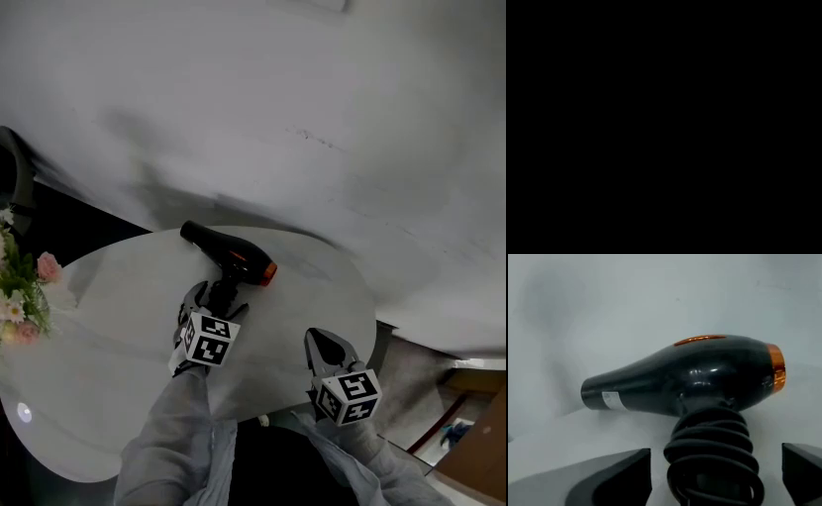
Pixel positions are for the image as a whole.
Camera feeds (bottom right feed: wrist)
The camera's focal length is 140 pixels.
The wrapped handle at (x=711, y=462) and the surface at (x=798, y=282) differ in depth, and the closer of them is the wrapped handle at (x=711, y=462).
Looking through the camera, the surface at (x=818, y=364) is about 9.8 in away.
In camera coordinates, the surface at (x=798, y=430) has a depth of 4.2 in.
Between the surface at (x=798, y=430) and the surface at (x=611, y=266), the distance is 15.4 in.
